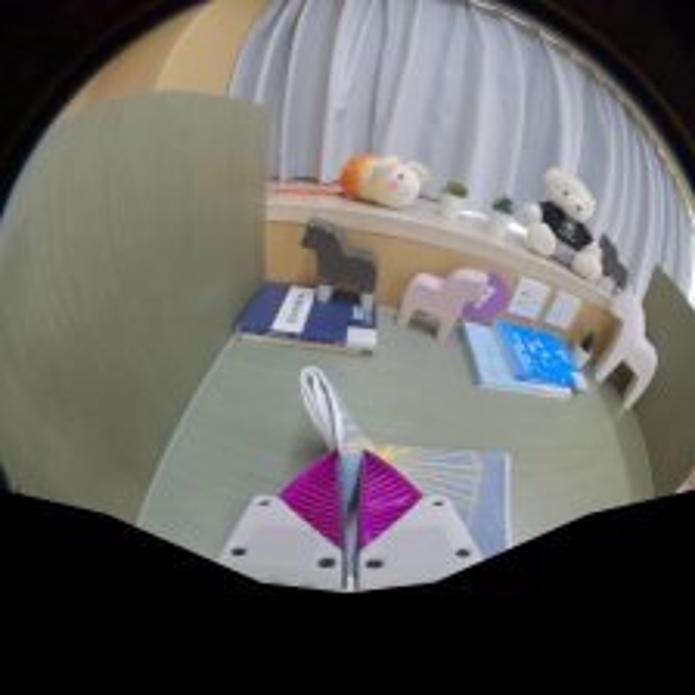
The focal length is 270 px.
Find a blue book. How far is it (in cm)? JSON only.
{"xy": [283, 311], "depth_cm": 46.9}
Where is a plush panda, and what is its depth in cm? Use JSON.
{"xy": [560, 231], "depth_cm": 43.9}
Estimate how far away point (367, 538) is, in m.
0.075
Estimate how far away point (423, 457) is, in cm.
30.1
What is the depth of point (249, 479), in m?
0.274
